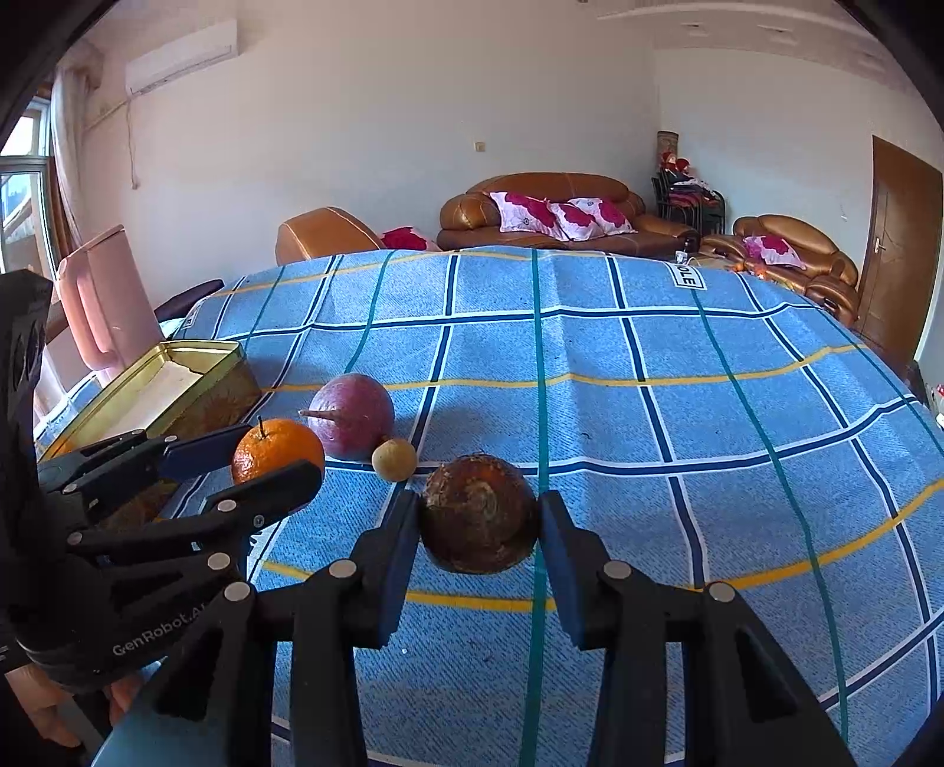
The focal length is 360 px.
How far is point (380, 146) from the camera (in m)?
1.956
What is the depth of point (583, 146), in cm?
263.1
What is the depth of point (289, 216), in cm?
191.7
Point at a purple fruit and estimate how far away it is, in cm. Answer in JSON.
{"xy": [352, 411], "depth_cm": 18.4}
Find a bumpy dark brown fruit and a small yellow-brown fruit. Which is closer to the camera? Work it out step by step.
Bumpy dark brown fruit: at (479, 510), depth ≈ 10.8 cm
Small yellow-brown fruit: at (395, 459), depth ≈ 18.7 cm
Comparison: 10.8 < 18.7
Closer: bumpy dark brown fruit
